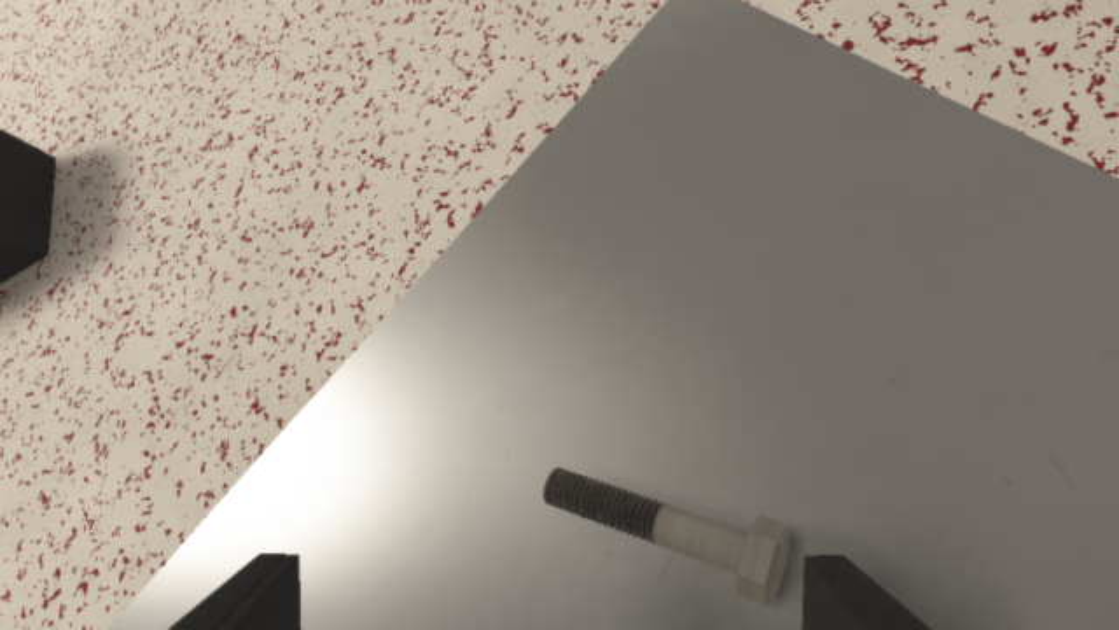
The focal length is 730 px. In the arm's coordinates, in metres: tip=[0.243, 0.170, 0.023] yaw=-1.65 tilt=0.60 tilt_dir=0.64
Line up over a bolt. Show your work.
Bolt: at (681, 531)
Going straight down, the gripper lands at: (692, 604)
Offset right in the image ~ 0.003 m
Offset up in the image ~ 0.018 m
Image right, in the arm's axes = (cos(yaw), sin(yaw)) = (cos(-1.65), sin(-1.65)) = (-0.079, -0.997)
Image up, in the arm's axes = (-sin(yaw), cos(yaw)) = (0.997, -0.079)
Move = offset right * image right + offset up * image up = 0.003 * (-0.079, -0.997) + 0.018 * (0.997, -0.079) = (0.018, -0.004) m
New position = tip + move = (0.243, 0.170) + (0.018, -0.004) = (0.261, 0.166) m
Distance to move = sqrt(0.018**2 + (-0.004)**2) = 0.018 m
Lined up already (within 0.02 m)? 0.018 < 0.02, so yes
